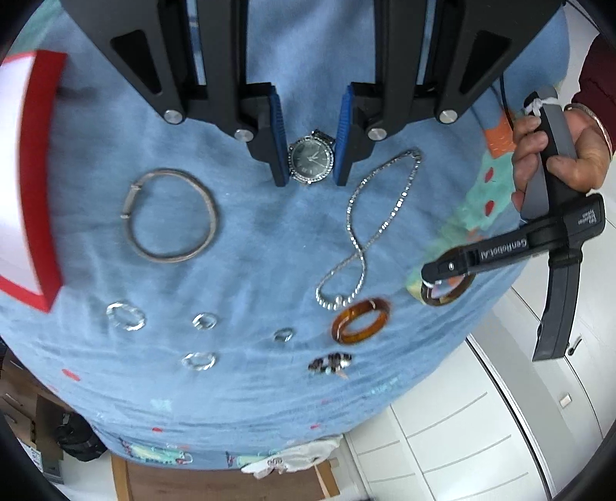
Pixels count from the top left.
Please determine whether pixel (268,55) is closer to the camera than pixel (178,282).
Yes
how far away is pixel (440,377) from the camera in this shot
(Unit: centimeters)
Around 96.3 centimetres
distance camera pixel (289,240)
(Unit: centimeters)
Around 17.9 centimetres
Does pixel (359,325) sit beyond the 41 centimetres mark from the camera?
No
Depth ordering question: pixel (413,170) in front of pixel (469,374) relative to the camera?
Yes
